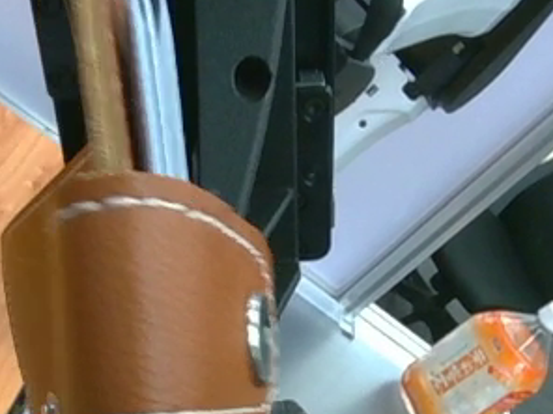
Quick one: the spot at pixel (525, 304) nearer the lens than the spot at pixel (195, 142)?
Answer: no
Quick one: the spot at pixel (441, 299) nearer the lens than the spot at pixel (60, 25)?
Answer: no
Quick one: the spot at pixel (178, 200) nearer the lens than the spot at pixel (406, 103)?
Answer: yes
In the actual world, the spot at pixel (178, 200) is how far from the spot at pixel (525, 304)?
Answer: 256.0 centimeters
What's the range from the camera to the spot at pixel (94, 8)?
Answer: 10.6 centimeters
